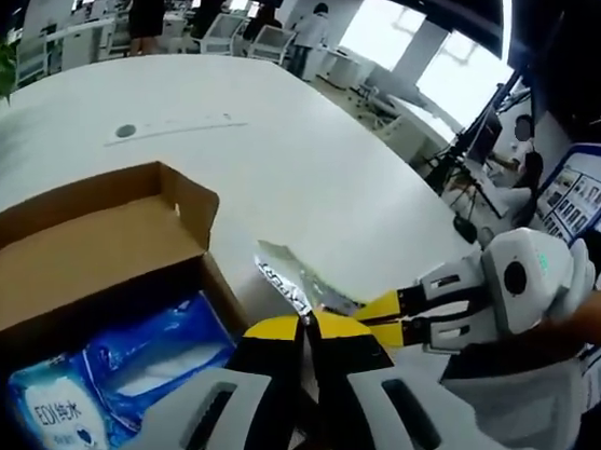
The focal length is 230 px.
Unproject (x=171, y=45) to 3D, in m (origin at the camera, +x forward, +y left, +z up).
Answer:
(1.723, 1.564, 2.062)

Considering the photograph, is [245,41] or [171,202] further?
[245,41]

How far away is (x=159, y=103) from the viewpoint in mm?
366

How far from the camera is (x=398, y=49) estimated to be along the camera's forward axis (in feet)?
11.15

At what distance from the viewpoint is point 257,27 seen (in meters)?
1.99

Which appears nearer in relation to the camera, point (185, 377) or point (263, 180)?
point (185, 377)

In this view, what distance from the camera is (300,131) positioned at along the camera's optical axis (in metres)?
0.49

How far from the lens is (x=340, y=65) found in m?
3.67

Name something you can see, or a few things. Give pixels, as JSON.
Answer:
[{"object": "blue wipes pack", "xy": [118, 371]}]

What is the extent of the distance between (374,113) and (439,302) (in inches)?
156.54

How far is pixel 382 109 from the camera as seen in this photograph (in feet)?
10.56

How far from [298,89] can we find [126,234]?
760 mm

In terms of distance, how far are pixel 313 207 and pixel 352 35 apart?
5.72 meters

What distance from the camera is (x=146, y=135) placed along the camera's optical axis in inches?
11.77

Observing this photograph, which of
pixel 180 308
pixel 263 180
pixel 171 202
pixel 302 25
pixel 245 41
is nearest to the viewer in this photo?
pixel 180 308

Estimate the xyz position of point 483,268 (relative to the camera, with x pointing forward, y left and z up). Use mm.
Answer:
(140, -149, -38)

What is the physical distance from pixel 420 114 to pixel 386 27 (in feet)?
11.76

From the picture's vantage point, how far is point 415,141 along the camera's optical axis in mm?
2144
